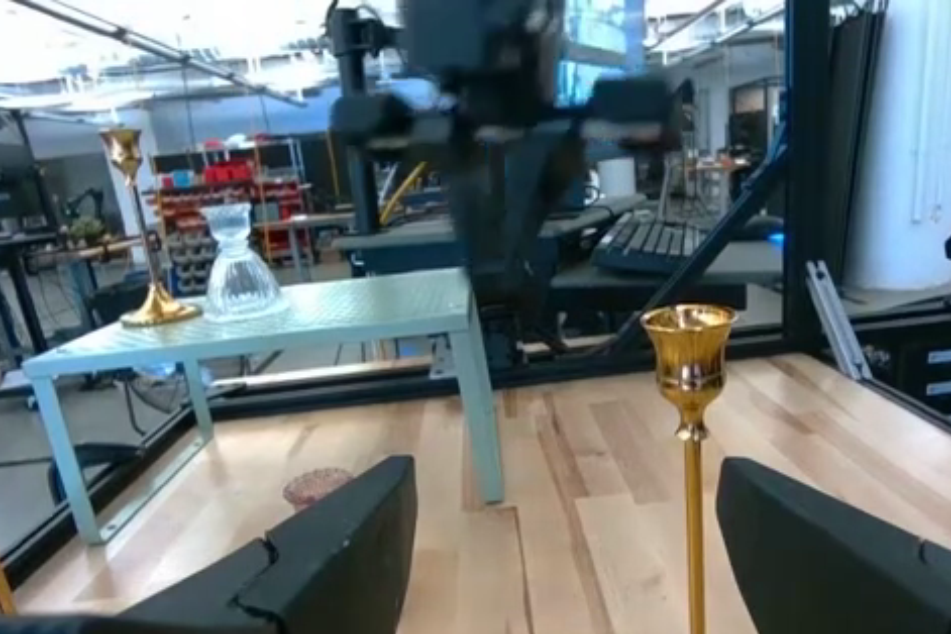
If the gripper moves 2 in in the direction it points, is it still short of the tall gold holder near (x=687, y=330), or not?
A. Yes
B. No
A. Yes
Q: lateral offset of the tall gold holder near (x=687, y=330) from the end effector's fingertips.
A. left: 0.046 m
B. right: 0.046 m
B. right: 0.046 m
